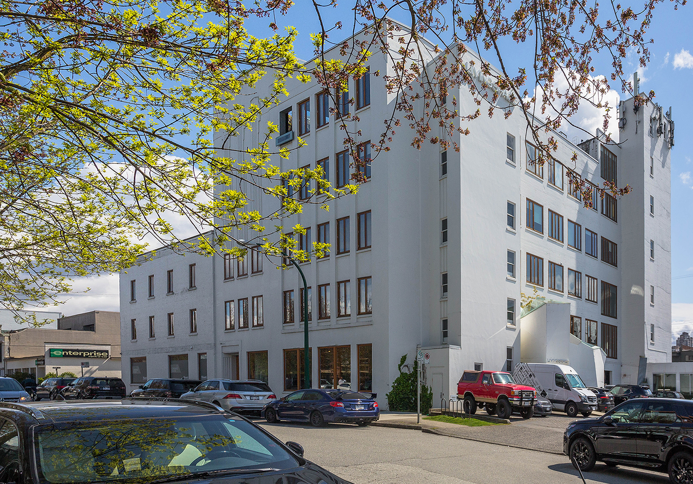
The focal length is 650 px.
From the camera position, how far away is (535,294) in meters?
35.8

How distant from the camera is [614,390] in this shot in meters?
35.8

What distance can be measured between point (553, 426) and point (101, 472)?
21.2 meters

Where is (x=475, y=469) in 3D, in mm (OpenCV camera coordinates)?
(2428, 4279, 12133)

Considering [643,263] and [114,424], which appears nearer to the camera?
[114,424]

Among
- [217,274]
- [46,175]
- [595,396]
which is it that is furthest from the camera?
[217,274]

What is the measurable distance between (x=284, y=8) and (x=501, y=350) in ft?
89.0

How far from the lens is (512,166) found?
34.6 metres

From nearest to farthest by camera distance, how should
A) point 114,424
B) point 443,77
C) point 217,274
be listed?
point 114,424 → point 443,77 → point 217,274

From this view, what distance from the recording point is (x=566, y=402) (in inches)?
1130

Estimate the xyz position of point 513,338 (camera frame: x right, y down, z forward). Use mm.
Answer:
(8536, 4955, 33000)

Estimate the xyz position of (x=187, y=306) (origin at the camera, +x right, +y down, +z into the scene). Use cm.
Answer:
(-1058, 433, 4303)

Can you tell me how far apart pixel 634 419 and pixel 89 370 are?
64.8 m

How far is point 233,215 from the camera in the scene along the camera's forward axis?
11.7 metres

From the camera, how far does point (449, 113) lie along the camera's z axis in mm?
16531

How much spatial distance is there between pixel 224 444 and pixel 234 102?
35.9 m

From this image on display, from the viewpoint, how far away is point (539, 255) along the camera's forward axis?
121 feet

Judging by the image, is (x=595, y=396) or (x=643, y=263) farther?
(x=643, y=263)

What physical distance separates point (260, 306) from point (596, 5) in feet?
103

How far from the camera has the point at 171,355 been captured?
44594 millimetres

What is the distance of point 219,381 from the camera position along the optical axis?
79.3ft

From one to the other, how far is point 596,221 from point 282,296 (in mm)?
23609

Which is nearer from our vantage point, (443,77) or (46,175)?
(443,77)
